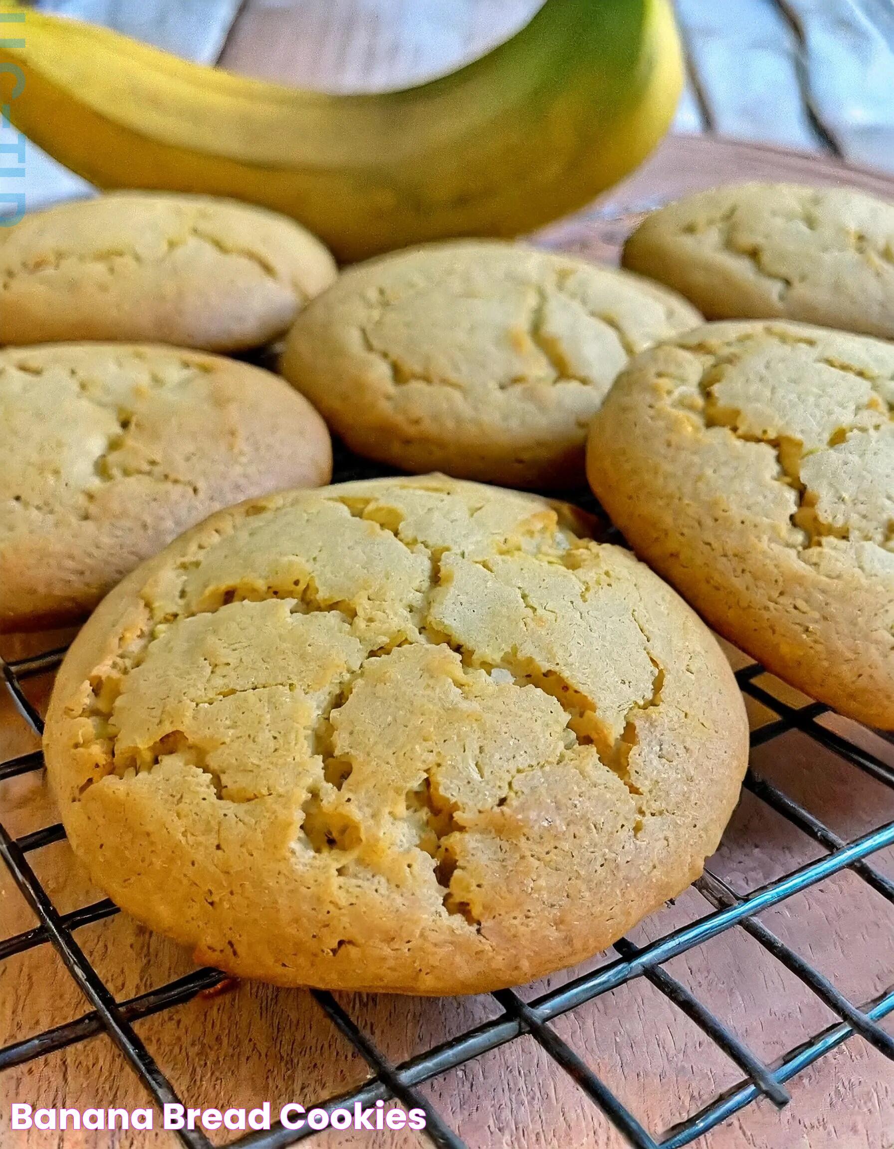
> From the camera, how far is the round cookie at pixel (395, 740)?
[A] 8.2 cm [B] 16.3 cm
[B] 16.3 cm
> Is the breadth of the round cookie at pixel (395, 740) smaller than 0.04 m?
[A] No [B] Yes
[A] No
